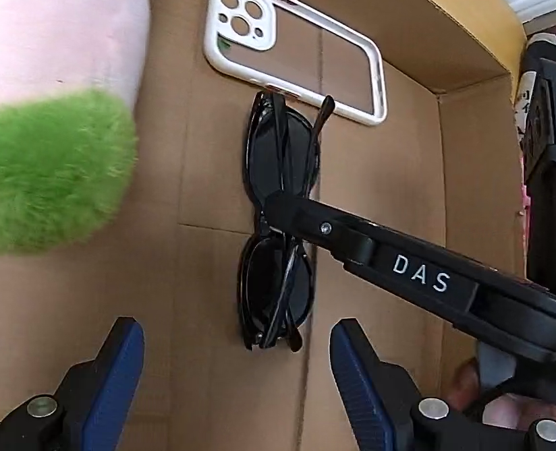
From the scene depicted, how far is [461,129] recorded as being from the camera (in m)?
0.355

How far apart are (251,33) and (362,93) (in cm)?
9.8

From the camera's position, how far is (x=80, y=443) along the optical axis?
2.63 inches

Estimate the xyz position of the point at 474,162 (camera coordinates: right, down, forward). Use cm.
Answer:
(17.7, -5.5, 34.2)

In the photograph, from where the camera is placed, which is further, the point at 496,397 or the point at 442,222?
the point at 442,222

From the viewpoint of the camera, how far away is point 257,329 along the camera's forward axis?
21.2cm

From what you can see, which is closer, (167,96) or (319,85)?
(167,96)

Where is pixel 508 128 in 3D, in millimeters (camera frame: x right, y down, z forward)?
(205, -83, 319)

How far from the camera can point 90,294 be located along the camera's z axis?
0.542ft

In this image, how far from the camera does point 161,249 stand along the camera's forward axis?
0.189 m

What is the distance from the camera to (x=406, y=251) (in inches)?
5.45

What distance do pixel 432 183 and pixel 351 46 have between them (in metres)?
0.139

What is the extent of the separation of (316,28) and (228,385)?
238 mm

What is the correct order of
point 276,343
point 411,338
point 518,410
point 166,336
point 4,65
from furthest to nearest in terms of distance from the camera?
point 411,338 → point 276,343 → point 166,336 → point 518,410 → point 4,65

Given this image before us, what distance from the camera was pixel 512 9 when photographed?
28.76 inches

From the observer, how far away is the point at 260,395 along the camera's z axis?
21.7cm

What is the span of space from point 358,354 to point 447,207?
0.296 m

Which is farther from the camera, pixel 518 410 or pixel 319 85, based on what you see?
pixel 319 85

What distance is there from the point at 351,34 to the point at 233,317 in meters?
0.219

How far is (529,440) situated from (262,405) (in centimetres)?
17.0

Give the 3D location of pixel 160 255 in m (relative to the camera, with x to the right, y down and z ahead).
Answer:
(-0.055, 0.014, 0.188)

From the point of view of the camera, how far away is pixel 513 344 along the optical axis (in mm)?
105

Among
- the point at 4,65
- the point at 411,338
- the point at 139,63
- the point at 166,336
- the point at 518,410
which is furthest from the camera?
the point at 411,338
